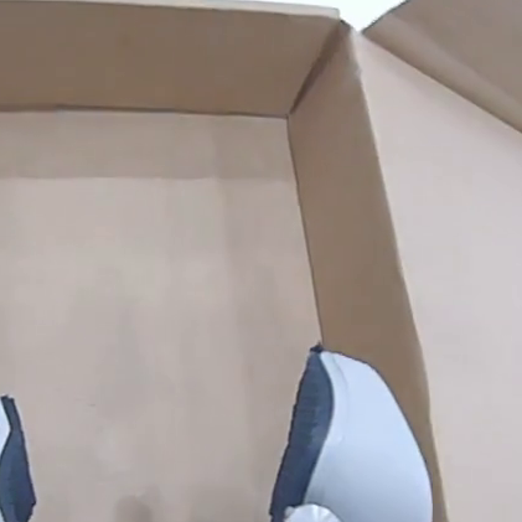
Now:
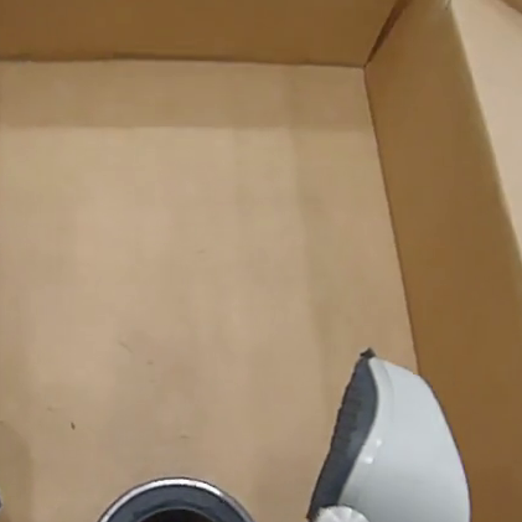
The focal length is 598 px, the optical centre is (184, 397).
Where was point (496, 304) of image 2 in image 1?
[394, 354]
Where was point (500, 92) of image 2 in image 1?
[402, 159]
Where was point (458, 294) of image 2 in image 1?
[364, 340]
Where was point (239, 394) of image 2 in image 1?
[173, 429]
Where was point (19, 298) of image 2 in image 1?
out of view
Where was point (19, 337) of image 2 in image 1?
out of view
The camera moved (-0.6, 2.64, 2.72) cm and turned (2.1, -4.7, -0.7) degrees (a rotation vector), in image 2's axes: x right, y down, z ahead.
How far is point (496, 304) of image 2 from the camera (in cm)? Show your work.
In image 1: (394, 354)
Lens distortion: too large to triangulate
Depth ≈ 21.8 cm
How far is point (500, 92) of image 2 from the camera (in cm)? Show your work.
In image 1: (402, 159)
Lens distortion: too large to triangulate
Depth ≈ 23.6 cm
